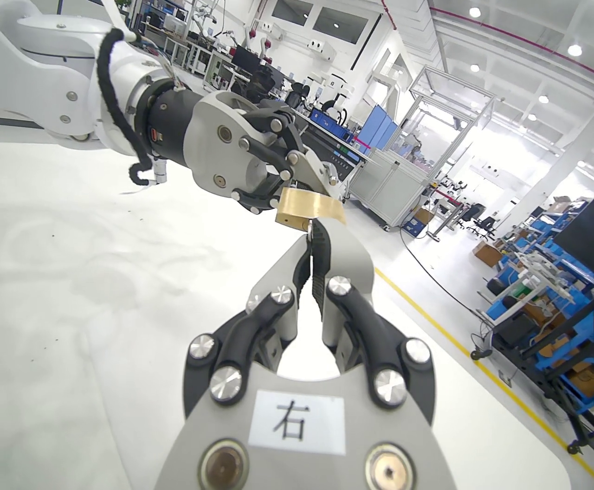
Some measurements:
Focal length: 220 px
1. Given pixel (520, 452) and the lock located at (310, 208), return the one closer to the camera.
the lock located at (310, 208)
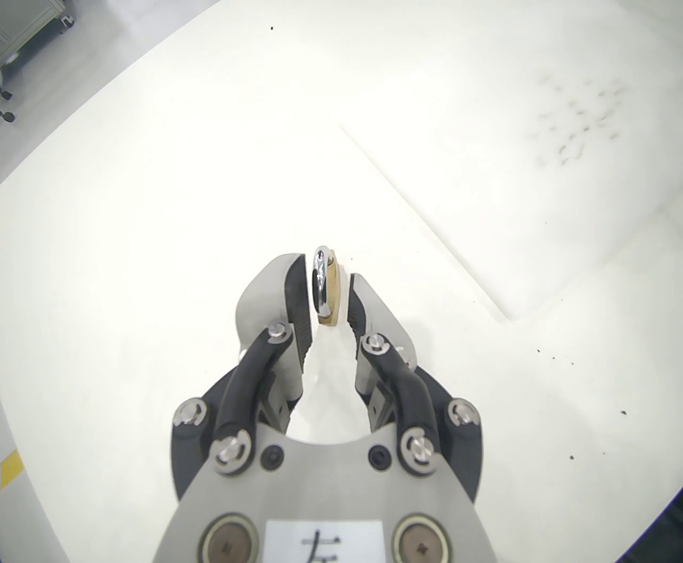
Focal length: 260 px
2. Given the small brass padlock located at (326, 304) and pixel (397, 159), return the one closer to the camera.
the small brass padlock located at (326, 304)
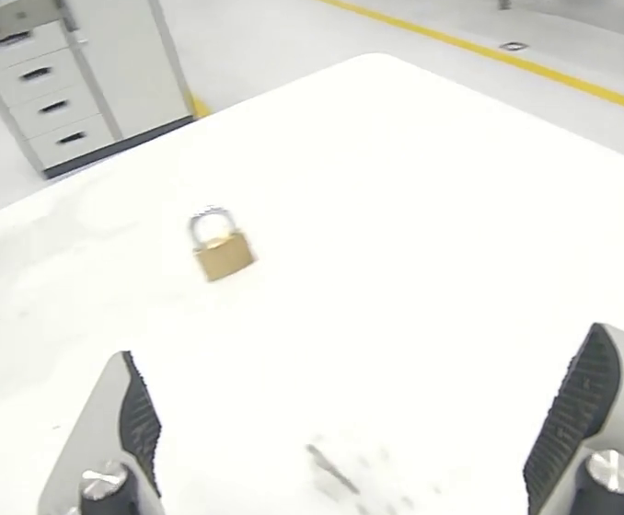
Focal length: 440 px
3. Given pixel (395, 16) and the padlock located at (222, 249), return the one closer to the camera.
the padlock located at (222, 249)
